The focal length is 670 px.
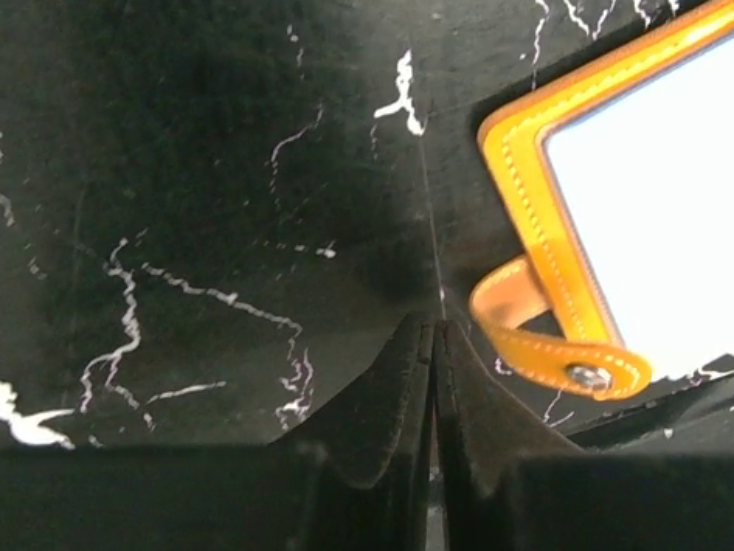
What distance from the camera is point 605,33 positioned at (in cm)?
11.2

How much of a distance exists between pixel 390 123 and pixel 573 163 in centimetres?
3.7

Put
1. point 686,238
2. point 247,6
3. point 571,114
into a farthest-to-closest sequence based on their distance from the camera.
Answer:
point 686,238 → point 571,114 → point 247,6

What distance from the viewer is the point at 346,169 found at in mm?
122

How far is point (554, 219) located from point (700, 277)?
0.05 m

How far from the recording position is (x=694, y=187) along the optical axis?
13.5cm

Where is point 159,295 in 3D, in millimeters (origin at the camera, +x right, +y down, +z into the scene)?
(-39, 4, 134)

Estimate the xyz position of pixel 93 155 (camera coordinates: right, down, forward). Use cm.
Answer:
(-4.3, -1.9, 11.0)

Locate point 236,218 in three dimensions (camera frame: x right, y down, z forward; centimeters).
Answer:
(-2.3, -1.0, 12.4)

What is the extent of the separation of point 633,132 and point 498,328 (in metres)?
0.05

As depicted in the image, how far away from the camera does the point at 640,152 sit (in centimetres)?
12.7

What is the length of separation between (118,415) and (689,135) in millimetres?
135

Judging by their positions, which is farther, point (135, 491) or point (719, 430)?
point (719, 430)

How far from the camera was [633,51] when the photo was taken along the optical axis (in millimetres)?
114

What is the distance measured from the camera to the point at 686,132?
0.13 m

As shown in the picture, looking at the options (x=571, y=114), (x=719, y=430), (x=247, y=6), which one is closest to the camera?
(x=247, y=6)

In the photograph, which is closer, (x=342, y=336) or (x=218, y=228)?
(x=218, y=228)

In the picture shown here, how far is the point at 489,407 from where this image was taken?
9.1 cm

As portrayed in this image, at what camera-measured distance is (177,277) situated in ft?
0.43

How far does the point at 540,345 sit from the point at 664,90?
0.203 ft

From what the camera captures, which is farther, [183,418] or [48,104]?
[183,418]

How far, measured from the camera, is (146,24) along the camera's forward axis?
0.10 meters
